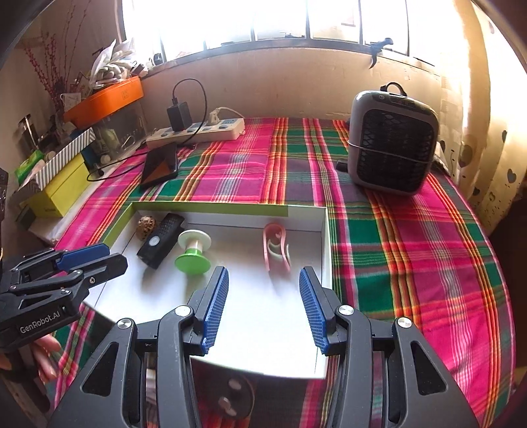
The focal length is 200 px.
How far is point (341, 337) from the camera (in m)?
0.07
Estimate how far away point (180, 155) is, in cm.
37.8
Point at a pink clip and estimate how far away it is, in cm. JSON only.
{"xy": [273, 232], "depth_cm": 19.5}
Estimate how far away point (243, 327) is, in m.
0.15
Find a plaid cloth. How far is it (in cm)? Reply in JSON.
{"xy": [418, 257], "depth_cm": 16.9}
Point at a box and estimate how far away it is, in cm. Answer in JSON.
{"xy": [264, 333], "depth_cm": 14.4}
